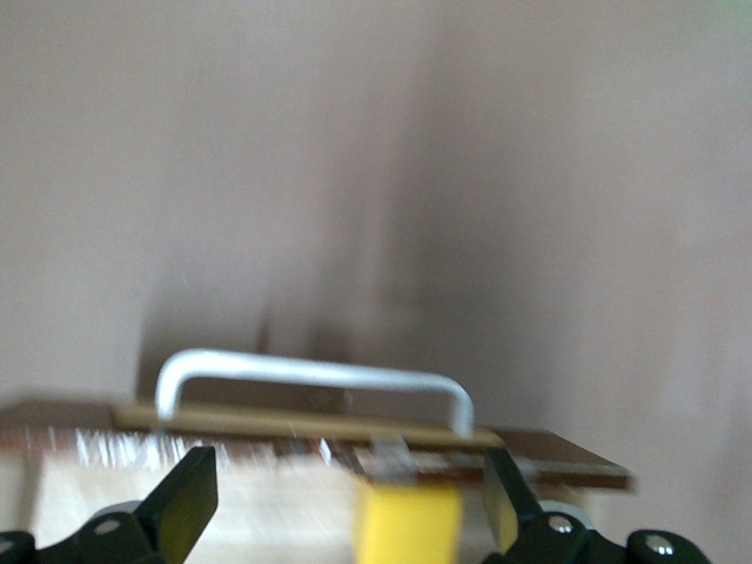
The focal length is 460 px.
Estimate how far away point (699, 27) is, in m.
0.46
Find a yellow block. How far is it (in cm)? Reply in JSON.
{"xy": [408, 523], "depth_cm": 23.7}
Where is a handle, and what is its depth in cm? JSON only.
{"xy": [192, 363], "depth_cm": 29.8}
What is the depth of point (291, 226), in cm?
38.6
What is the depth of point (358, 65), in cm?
39.4
